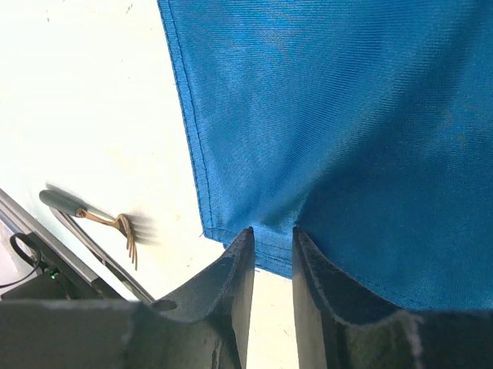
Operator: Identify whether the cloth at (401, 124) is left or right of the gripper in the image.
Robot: Right, judging by the image.
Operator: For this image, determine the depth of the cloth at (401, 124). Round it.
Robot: 4 inches or so.
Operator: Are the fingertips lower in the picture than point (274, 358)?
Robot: No.
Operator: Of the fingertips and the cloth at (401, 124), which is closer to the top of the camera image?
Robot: The cloth at (401, 124) is closer to the top edge than the fingertips.
